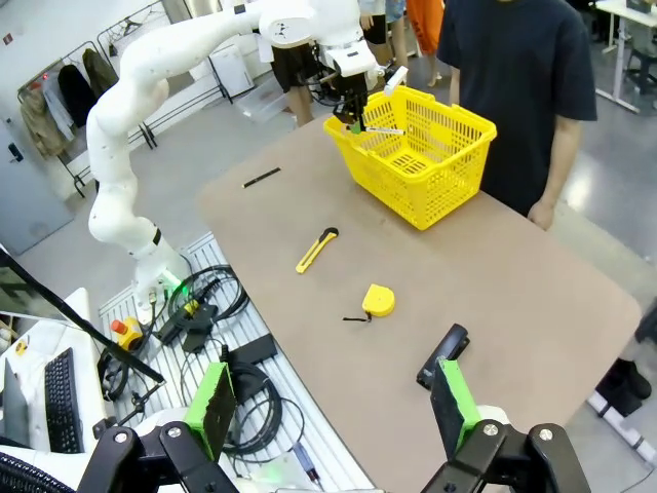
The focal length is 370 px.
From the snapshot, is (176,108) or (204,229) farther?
(176,108)

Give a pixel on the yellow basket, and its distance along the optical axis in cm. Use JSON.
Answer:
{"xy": [452, 175], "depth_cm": 71.7}

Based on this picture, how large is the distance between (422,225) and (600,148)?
2.312 meters

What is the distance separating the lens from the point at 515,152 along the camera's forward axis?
0.859m

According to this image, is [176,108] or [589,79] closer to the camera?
[589,79]

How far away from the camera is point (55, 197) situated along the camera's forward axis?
3241 mm

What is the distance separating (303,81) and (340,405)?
2.296 metres

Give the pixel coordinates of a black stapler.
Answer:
(443, 352)

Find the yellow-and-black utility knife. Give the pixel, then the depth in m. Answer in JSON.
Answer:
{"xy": [316, 250], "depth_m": 0.860}

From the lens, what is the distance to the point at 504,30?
672 mm

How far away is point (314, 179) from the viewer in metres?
1.059

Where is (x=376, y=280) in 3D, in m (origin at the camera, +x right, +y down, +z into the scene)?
(0.098, 0.053, 0.771)

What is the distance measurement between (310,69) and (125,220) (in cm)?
199.2

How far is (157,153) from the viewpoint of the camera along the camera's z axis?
3663 mm

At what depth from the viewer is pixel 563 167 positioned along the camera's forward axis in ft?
2.674

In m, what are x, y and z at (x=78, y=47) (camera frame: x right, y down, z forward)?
(-2.646, -2.189, 2.842)

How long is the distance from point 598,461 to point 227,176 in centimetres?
176.9

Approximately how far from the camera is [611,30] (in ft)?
9.406

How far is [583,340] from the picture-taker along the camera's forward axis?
55.5cm

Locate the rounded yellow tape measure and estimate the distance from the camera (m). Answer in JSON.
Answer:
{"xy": [379, 300], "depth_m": 0.709}

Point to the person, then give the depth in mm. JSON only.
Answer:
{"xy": [518, 72], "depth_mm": 712}

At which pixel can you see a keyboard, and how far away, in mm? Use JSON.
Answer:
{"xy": [62, 394], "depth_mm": 847}
